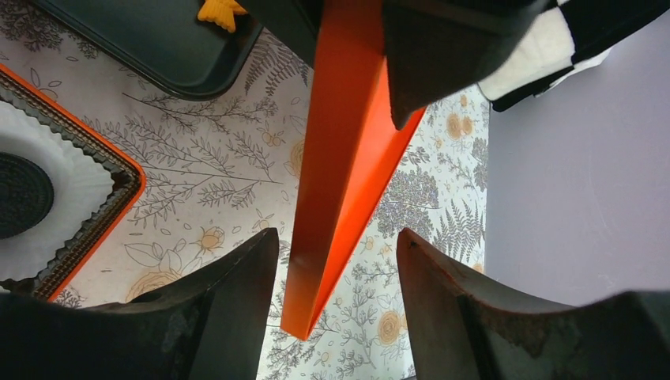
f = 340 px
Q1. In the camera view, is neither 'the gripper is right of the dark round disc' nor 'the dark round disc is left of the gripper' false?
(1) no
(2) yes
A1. (2)

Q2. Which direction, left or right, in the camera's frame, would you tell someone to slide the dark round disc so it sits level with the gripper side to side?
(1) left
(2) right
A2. (2)

